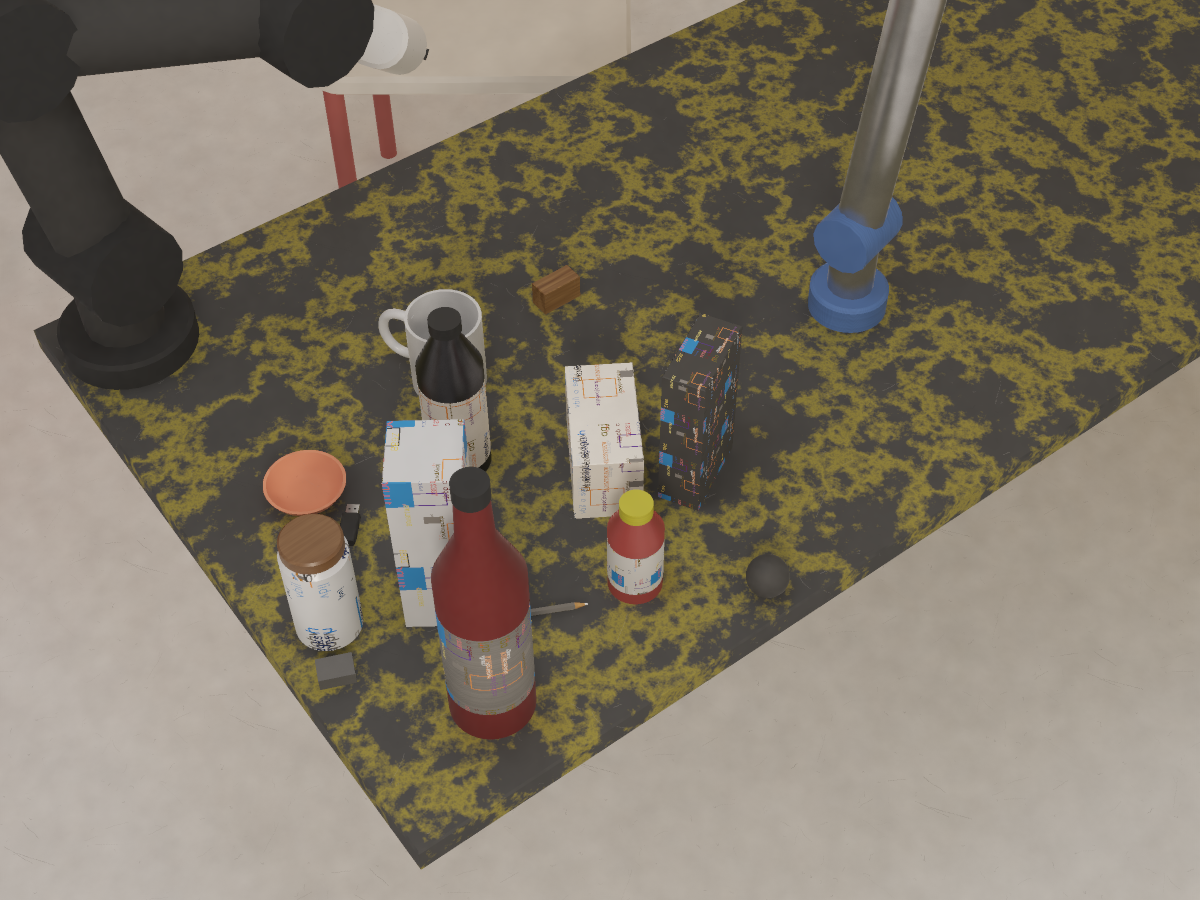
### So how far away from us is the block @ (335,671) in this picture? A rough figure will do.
1.4 m from the camera.

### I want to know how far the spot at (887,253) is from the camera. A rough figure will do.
The depth is 1.8 m.

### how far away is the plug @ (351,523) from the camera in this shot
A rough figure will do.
Roughly 1.6 m.

